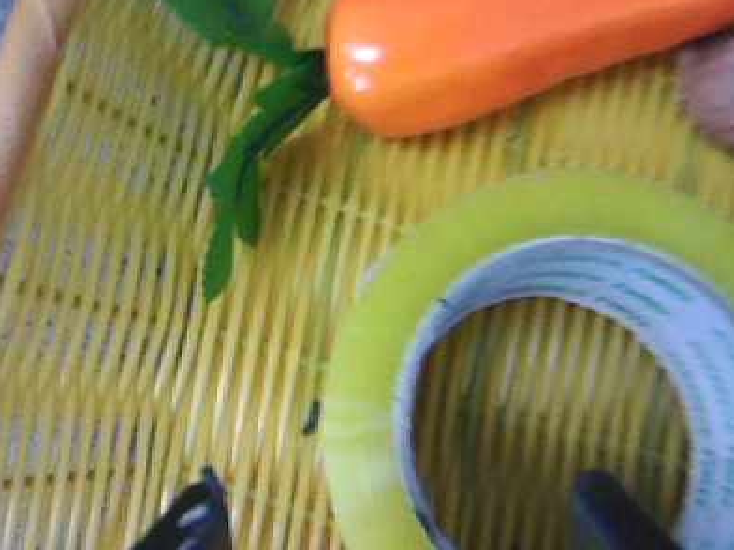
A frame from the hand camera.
Find the distance between the carrot at pixel (572, 17) and the camera. (in centimetres)
23.5 centimeters
Please tell me the depth of the surface at (27, 375) as seen from the camera. (in centimetres)
20.4 centimeters
Could you estimate how far the surface at (579, 165) is from the camera (centimetres)?
26.0 centimeters
